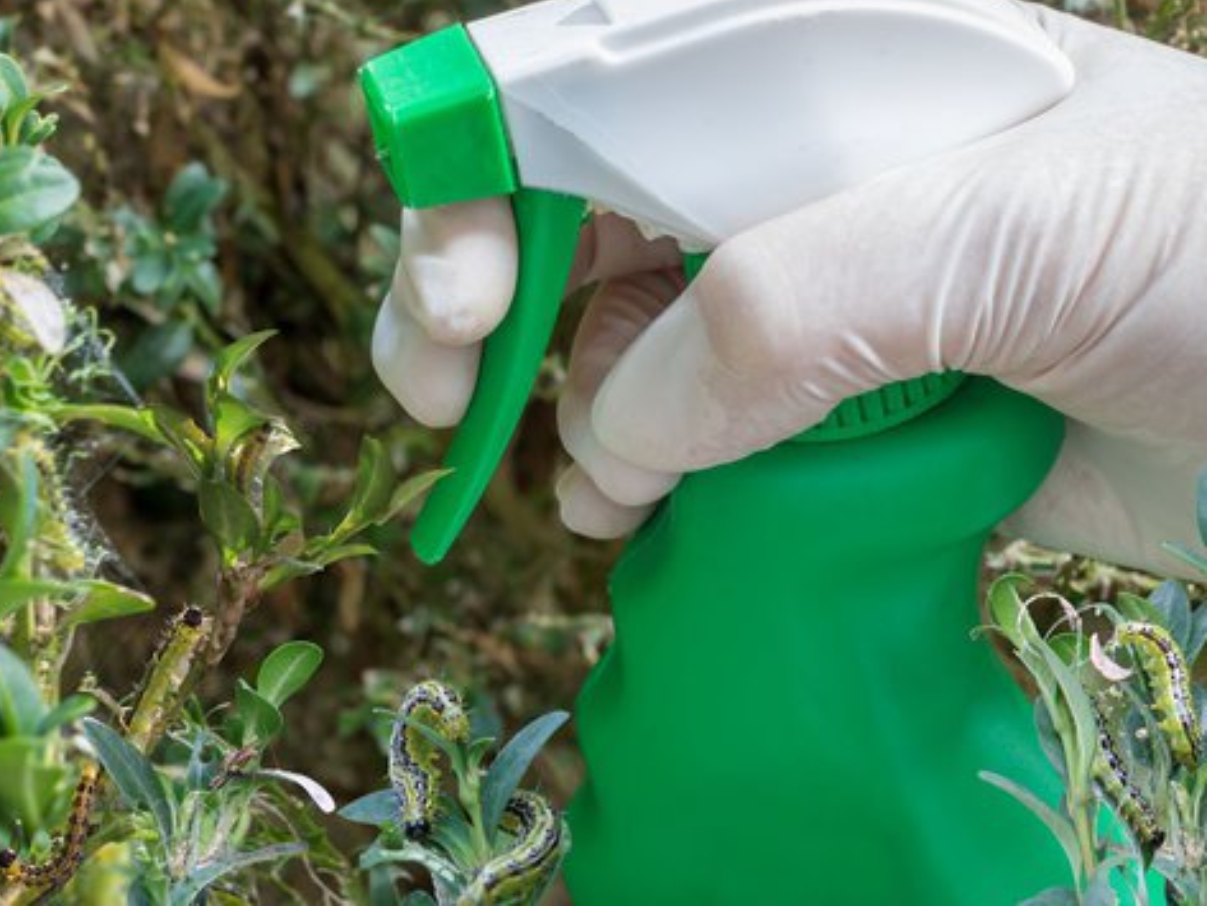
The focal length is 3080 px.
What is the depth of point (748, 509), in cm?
49.1
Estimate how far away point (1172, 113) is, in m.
0.470
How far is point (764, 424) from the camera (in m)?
0.472
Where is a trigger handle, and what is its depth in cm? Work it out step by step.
Position in the image: (506, 366)
Edge pixels: (435, 562), (565, 195)
Span in pixels = √((565 - 435)² + (562 - 195)²) = 389 px
True span ≈ 6.2 cm
Distance = focal length · true span / span in pixels = 3080 · 6.2 / 389 = 49.1 cm
